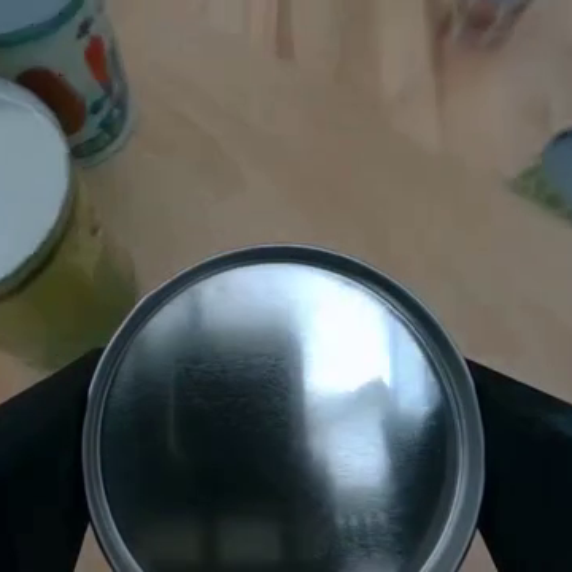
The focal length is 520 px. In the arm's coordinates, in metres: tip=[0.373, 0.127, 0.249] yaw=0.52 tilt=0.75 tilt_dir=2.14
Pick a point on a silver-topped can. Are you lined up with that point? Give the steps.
Silver-topped can: pixel (282, 417)
Where the gripper would land if lowered vertically: (287, 380)
Gap right in the image ≈ -0.002 m
Gap up in the image ≈ -0.012 m
Image right, in the arm's axes = (cos(yaw), sin(yaw)) = (cos(0.52), sin(0.52)) = (0.868, 0.497)
Image up, in the arm's axes = (-sin(yaw), cos(yaw)) = (-0.497, 0.868)
Move = gap right * image right + gap up * image up = -0.002 * (0.868, 0.497) + (-0.012) * (-0.497, 0.868) = (0.004, -0.011) m
New position = tip + move = (0.373, 0.127) + (0.004, -0.011) = (0.377, 0.116) m
Length of the move = sqrt(0.004^2 + (-0.011)^2) = 0.012 m
Lined up (within 0.02 m)? 0.012 < 0.02, so yes
